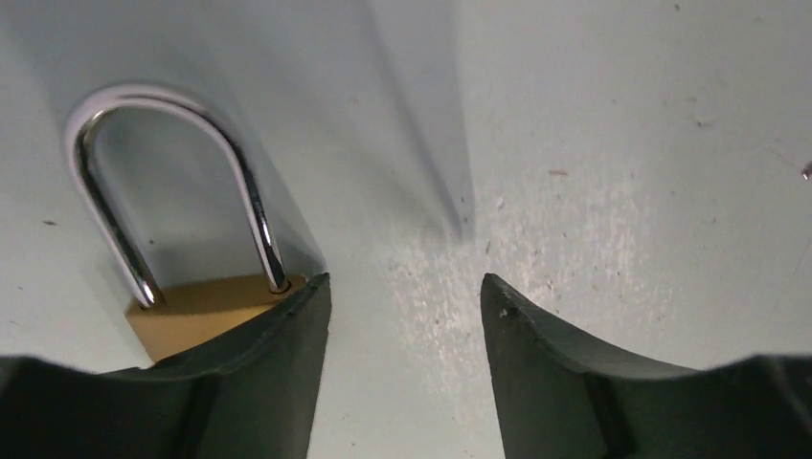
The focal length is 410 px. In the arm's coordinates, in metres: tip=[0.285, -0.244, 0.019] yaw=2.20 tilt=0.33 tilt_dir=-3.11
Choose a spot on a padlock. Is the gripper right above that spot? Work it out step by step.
Padlock: pixel (181, 316)
Where the gripper would land: (400, 268)
Error right in the image ≈ -0.075 m
Error up in the image ≈ 0.002 m
Image right, in the arm's axes = (cos(yaw), sin(yaw)) = (cos(2.20), sin(2.20)) = (-0.589, 0.808)
Image up, in the arm's axes = (-sin(yaw), cos(yaw)) = (-0.808, -0.589)
Move = error right × image right + error up × image up = -0.075 × (-0.589, 0.808) + 0.002 × (-0.808, -0.589) = (0.043, -0.062) m
Target = tip + move = (0.285, -0.244) + (0.043, -0.062) = (0.328, -0.306) m
Distance to move = √(0.043² + (-0.062)²) = 0.075 m
Lined up (within 0.02 m)? 0.075 ≥ 0.02, so no
